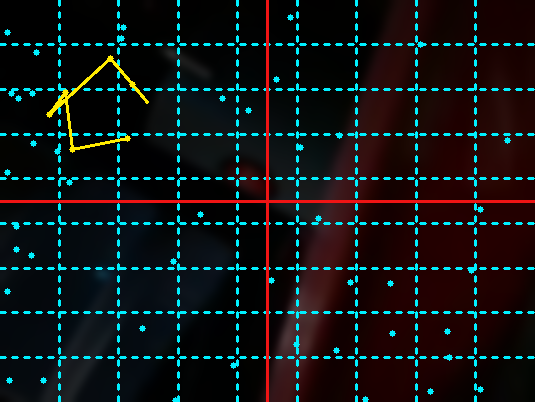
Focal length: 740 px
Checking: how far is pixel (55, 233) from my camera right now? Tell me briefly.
The camera is separated from pixel (55, 233) by 69.4 centimeters.
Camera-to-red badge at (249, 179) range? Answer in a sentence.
From where the picture was taken, the red badge at (249, 179) is about 54.8 centimeters away.
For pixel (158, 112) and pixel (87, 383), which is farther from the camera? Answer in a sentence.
Seen from the camera, of pixel (158, 112) and pixel (87, 383) the further one is pixel (87, 383).
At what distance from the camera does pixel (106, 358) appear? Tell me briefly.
Pixel (106, 358) lies at roughly 68.0 centimeters from the camera.
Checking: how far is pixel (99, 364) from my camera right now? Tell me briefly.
Pixel (99, 364) sits 68.0 centimeters from the camera.
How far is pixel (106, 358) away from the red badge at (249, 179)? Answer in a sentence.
Measured in 3D, the distance from pixel (106, 358) to the red badge at (249, 179) is 23.6 centimeters.
